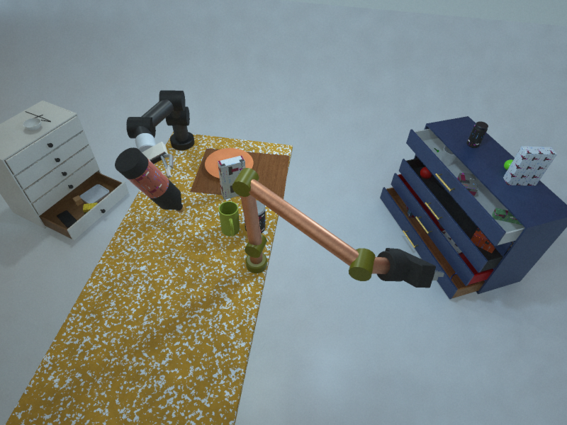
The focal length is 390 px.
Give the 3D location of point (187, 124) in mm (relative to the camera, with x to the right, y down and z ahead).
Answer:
(-398, -366, 1635)

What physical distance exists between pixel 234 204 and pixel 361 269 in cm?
59.9

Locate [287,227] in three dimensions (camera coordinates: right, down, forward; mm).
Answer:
(26, 100, 2591)

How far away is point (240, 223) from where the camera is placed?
1442mm

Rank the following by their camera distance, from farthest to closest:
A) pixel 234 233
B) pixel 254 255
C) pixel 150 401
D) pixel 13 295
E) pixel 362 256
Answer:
1. pixel 13 295
2. pixel 234 233
3. pixel 254 255
4. pixel 150 401
5. pixel 362 256

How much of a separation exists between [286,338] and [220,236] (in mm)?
916

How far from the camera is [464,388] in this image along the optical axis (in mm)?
1924

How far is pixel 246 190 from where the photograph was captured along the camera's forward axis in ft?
3.38

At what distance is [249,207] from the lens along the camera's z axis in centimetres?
109.3

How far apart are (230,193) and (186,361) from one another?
2.117 ft

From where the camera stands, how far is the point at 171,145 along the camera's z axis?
5.706 ft

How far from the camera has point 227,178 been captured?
1452 millimetres

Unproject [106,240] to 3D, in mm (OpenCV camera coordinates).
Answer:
(-1107, 175, 2468)

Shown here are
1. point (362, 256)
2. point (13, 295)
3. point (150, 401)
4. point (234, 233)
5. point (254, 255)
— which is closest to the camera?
point (362, 256)

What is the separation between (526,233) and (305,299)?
1170 millimetres

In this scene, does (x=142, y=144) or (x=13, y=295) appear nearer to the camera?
(x=142, y=144)

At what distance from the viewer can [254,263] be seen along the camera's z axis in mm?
1276

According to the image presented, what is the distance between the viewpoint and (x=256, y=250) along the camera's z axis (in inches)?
47.45

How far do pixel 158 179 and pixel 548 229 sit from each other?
1855 millimetres

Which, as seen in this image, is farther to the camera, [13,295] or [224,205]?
[13,295]

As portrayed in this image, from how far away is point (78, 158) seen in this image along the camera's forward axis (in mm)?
2538

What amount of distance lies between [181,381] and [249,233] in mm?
443

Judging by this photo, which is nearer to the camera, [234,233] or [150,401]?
[150,401]
